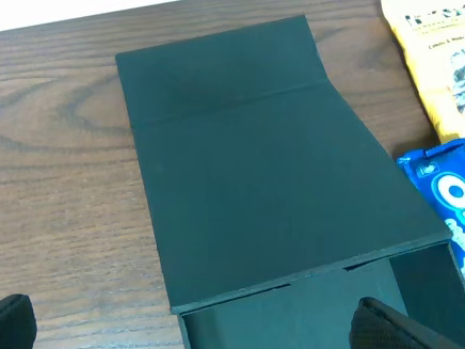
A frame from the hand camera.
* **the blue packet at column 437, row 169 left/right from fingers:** 21.5 cm right
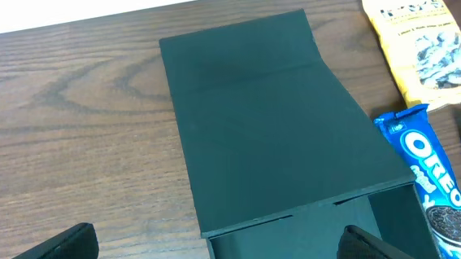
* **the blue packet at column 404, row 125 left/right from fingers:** 21.5 cm right
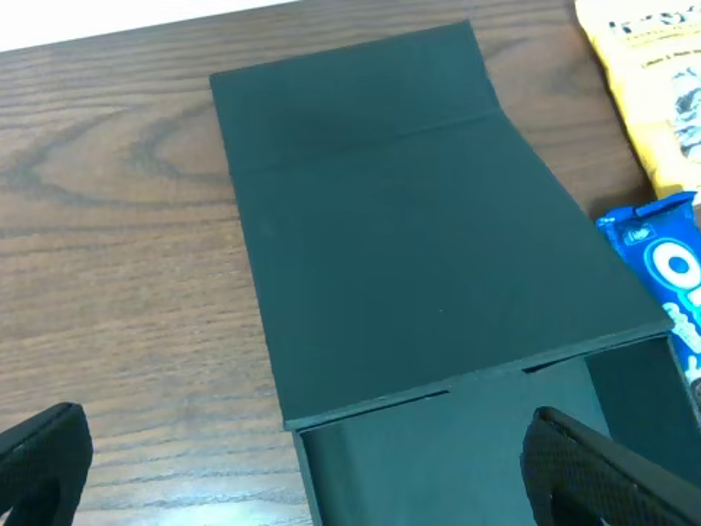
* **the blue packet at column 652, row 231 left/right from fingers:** 22.0 cm right
